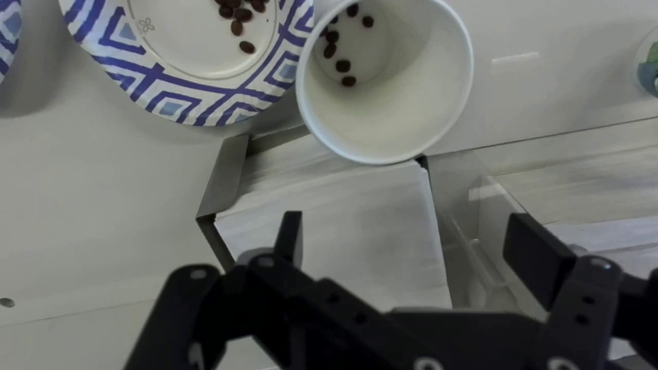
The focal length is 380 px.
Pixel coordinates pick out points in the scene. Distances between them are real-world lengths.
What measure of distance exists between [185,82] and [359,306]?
24.6 cm

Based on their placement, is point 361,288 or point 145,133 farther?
point 145,133

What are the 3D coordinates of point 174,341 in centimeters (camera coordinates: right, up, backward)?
(-3.4, -3.4, -8.3)

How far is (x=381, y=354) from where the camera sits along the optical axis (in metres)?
0.07

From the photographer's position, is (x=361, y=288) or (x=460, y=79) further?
(x=361, y=288)

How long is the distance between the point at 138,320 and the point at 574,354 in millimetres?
402

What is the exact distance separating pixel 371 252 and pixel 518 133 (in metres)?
0.20

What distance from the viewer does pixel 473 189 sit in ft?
1.19

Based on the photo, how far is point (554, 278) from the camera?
0.12m

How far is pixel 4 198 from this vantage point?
0.33 metres

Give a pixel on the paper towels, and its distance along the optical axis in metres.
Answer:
(360,226), 0.228 metres

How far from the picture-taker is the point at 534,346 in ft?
0.24

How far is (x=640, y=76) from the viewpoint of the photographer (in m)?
0.31

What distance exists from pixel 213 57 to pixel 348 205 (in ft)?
0.51

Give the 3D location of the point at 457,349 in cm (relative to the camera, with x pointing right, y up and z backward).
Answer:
(2.8, -3.6, -8.3)

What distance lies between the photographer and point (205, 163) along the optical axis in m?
0.32

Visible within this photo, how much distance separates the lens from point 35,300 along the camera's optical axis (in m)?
0.39

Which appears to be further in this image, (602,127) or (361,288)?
(602,127)
